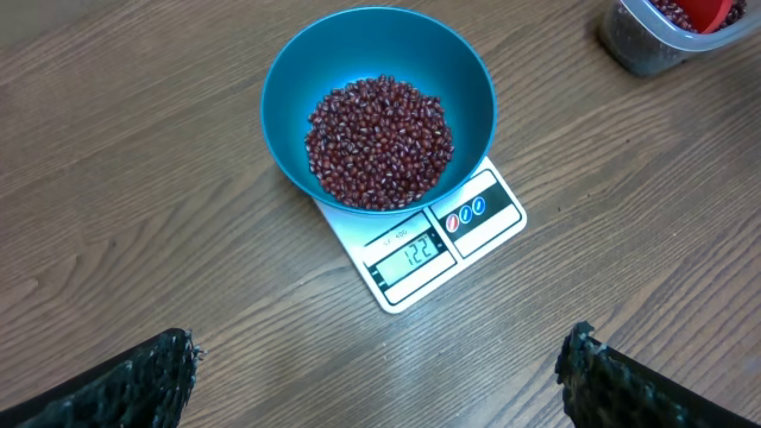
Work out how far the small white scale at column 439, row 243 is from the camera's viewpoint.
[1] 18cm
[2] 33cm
[2]

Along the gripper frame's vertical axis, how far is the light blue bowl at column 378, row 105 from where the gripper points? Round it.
Up: 1cm.

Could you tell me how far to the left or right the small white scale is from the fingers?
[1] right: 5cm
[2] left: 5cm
[1]

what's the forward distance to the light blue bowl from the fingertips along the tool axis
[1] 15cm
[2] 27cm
[2]

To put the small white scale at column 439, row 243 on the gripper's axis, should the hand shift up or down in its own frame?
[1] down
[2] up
[1]

